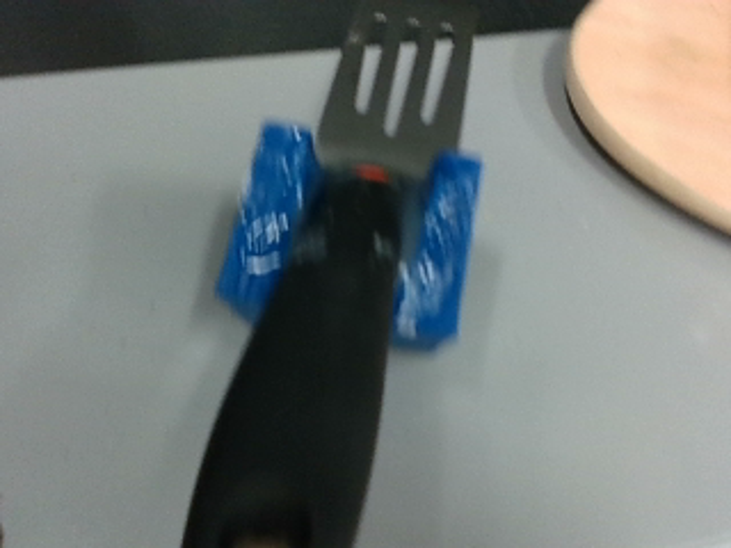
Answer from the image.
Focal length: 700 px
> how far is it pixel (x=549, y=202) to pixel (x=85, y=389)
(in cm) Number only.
13.4
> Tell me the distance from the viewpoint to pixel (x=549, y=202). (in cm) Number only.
20.3
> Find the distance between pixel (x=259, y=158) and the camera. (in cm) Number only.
14.6
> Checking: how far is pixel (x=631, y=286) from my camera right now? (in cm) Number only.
19.1
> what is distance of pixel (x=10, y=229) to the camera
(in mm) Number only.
187
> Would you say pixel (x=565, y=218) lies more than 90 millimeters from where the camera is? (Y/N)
Y
